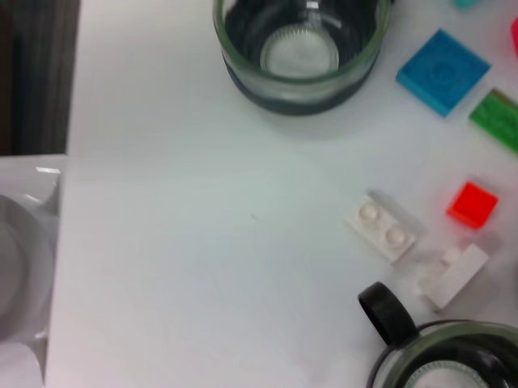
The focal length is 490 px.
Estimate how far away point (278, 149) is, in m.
0.24
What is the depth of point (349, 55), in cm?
24.3
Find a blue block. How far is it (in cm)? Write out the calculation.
Location: (445, 70)
Edges: (419, 97), (465, 47)
Size in the image = √((465 - 419)² + (97 - 47)²) = 68 px
Real size ≈ 3.4 cm
Distance = focal length · real size / size in the image = 490 · 3.4 / 68 = 24.5 cm
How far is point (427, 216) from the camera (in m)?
0.23
